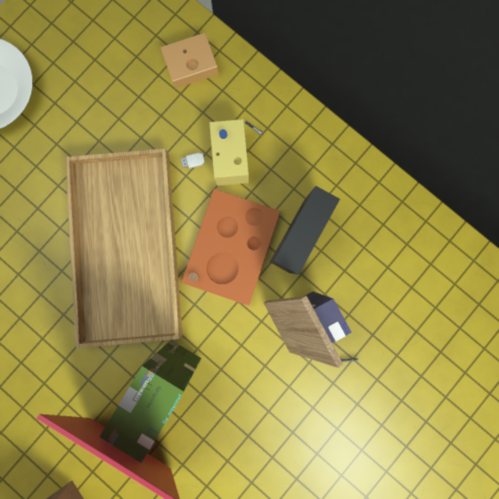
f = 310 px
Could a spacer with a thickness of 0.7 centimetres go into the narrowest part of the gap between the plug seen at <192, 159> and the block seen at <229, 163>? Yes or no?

yes

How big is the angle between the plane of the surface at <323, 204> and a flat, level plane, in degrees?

0°

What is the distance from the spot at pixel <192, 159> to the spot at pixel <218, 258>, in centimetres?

15.8 centimetres

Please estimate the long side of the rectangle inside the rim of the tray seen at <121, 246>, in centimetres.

26.8 centimetres

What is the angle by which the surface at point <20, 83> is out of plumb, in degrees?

65°

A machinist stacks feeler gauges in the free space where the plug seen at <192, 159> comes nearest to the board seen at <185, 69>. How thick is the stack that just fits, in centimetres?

11.1 centimetres

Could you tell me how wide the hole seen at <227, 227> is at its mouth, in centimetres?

3.1 centimetres

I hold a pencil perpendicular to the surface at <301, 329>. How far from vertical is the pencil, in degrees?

73°

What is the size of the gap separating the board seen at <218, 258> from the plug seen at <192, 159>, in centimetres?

4.4 centimetres

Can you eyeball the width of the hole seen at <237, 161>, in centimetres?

1.2 centimetres

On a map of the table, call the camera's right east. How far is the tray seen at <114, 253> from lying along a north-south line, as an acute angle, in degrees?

6°

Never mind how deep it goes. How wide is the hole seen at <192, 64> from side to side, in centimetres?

1.8 centimetres

